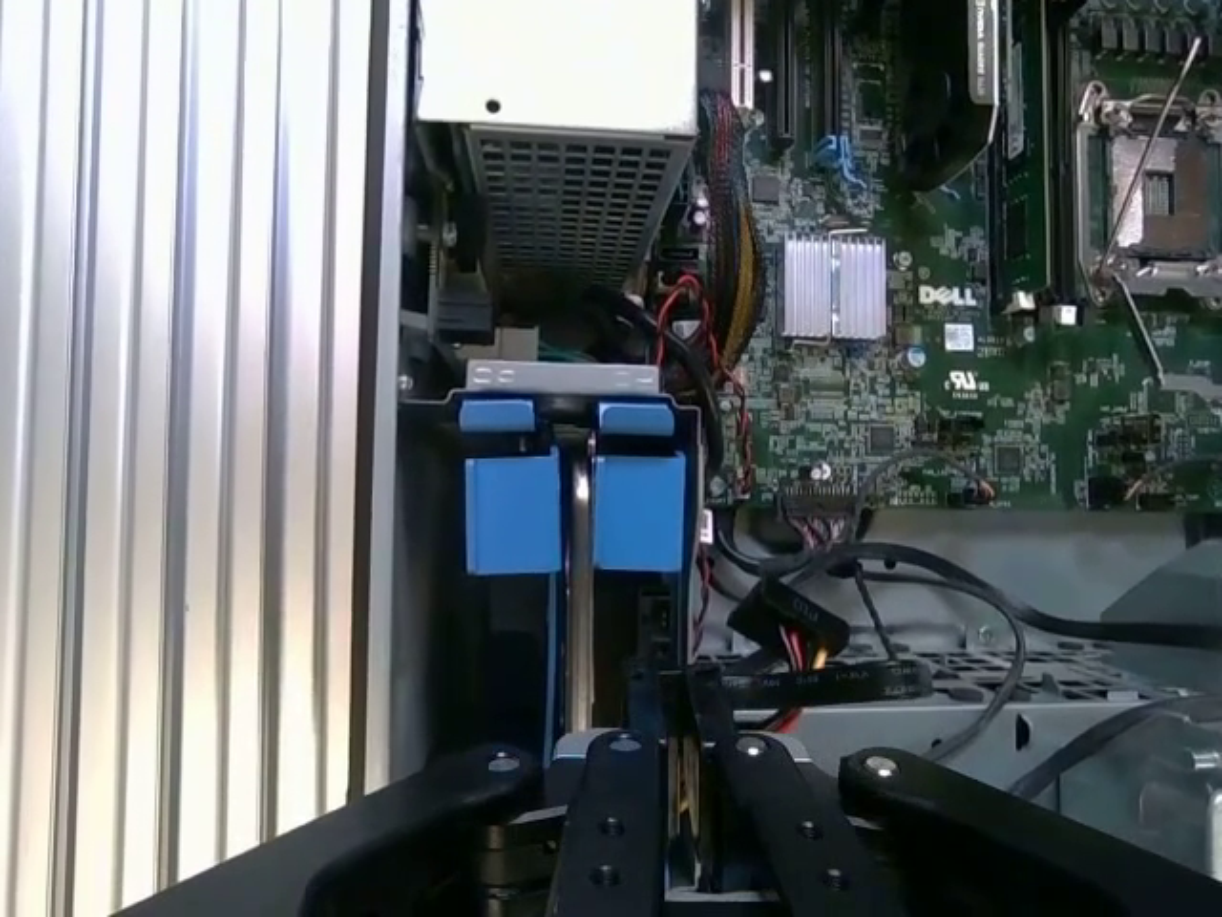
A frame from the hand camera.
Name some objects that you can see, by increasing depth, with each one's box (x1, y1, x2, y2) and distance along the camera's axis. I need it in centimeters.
silver heatsink: [418, 0, 699, 285], 16.7 cm
black cable: [1008, 695, 1222, 800], 22.0 cm
black cable: [863, 571, 1027, 760], 23.9 cm
black cable: [714, 510, 813, 579], 31.1 cm
blue wire: [811, 136, 867, 189], 31.4 cm
red wire: [655, 275, 754, 491], 31.5 cm
silver heatsink: [781, 235, 888, 340], 31.7 cm
black cable: [846, 449, 991, 539], 31.7 cm
black cable: [790, 543, 1222, 650], 32.2 cm
green motherboard: [712, 0, 1222, 510], 33.0 cm
metal CPU socket: [1075, 82, 1222, 298], 33.8 cm

